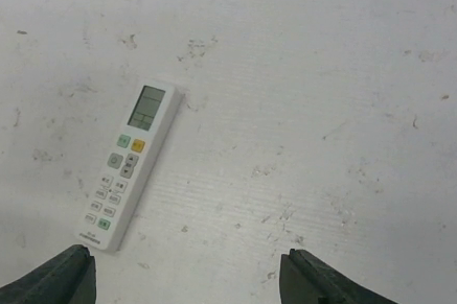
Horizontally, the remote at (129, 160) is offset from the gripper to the left.
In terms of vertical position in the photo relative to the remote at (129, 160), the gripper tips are further down.
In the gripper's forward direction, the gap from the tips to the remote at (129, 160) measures 18.1 cm.
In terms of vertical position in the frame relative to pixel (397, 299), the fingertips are further up.
